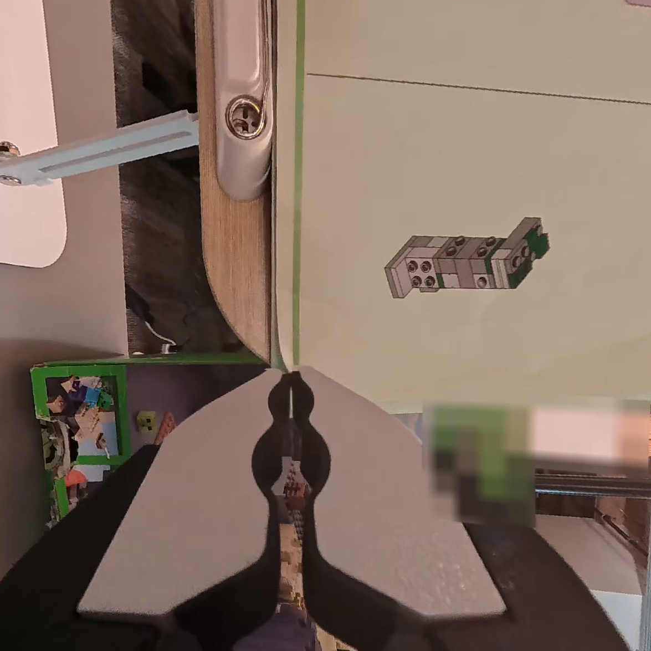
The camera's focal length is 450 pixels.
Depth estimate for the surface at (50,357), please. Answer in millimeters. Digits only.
265

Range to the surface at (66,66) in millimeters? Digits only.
307

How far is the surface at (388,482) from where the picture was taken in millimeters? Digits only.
83

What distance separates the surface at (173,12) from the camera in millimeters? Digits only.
1938

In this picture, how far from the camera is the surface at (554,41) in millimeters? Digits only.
156

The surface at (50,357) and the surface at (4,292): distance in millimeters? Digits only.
46

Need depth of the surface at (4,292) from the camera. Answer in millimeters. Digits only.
239

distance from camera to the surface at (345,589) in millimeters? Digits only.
63

